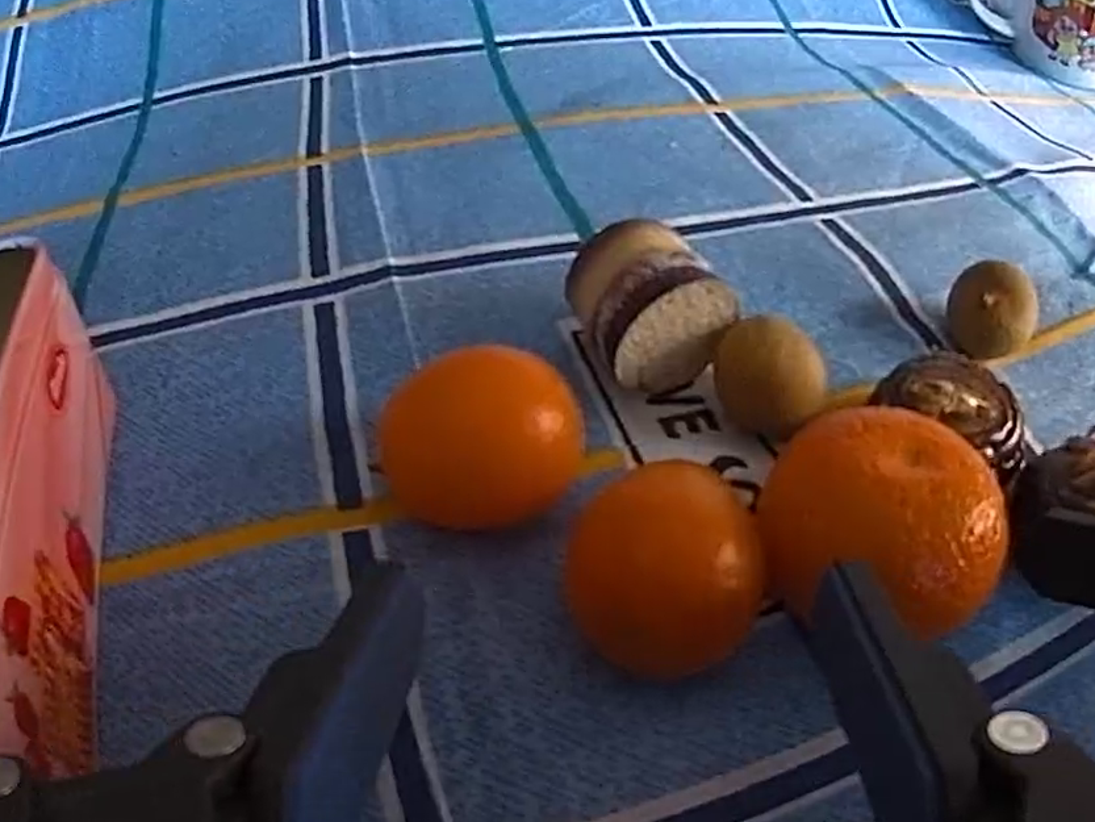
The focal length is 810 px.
line length the printed mug located at [1075, 3] to the orange located at [667, 562] = 16.4 inches
the orange located at [667, 562] grasp width = 1.3 inches
less depth (the printed mug located at [1075, 3] vs the orange located at [667, 562]) = the orange
